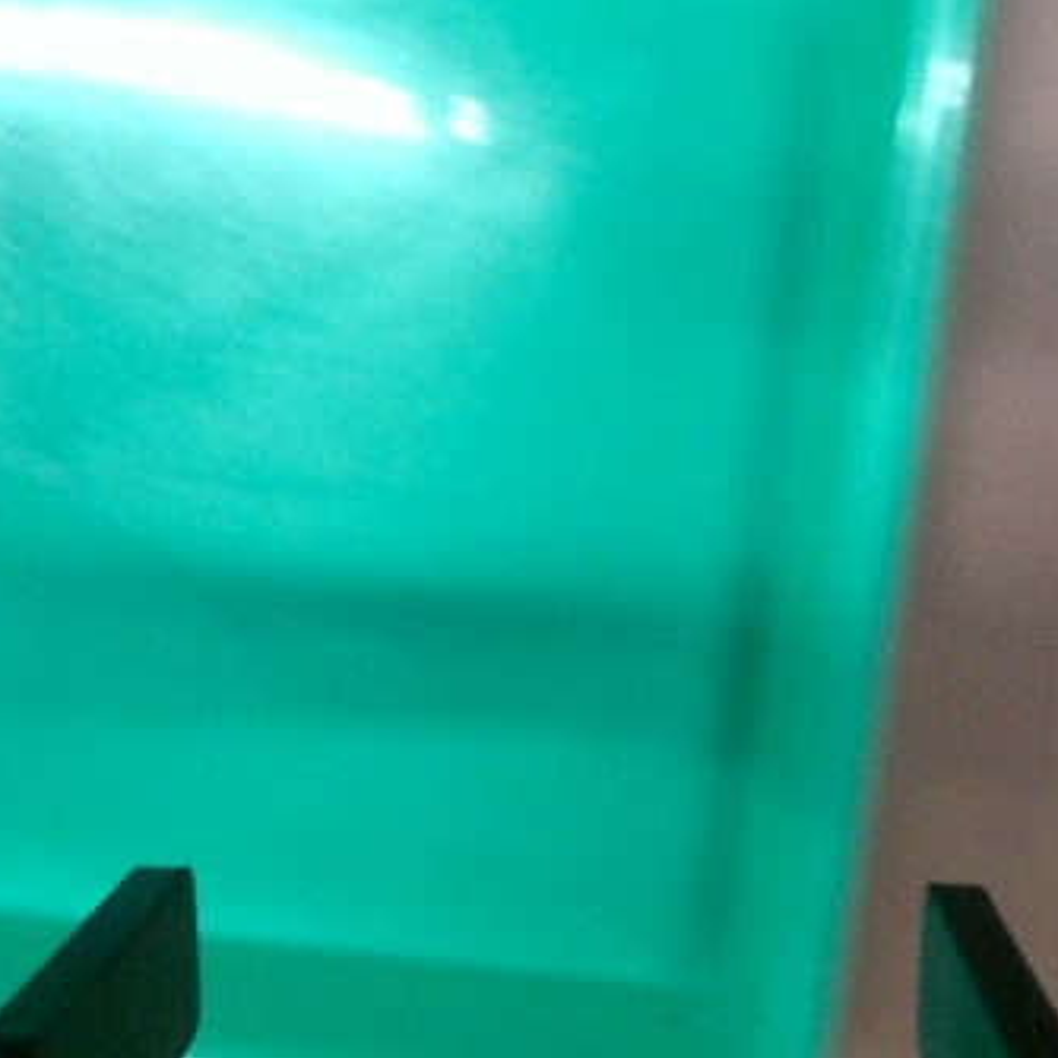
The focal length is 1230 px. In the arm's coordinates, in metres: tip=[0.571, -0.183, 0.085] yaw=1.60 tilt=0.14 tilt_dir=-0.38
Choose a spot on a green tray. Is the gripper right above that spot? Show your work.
Green tray: at (305, 239)
Going straight down, the gripper lands at: (611, 698)
Offset right in the image: about -0.055 m
Offset up in the image: about 0.094 m
Image right, in the arm's axes = (cos(yaw), sin(yaw)) = (cos(1.60), sin(1.60)) = (-0.029, 1.000)
Image up, in the arm's axes = (-sin(yaw), cos(yaw)) = (-1.000, -0.029)
Move = offset right * image right + offset up * image up = -0.055 * (-0.029, 1.000) + 0.094 * (-1.000, -0.029) = (-0.092, -0.058) m
New position = tip + move = (0.571, -0.183) + (-0.092, -0.058) = (0.479, -0.241) m
Length of the move = sqrt((-0.092)^2 + (-0.058)^2) = 0.109 m
Lined up (within 0.02 m)? 0.109 >= 0.02, so no
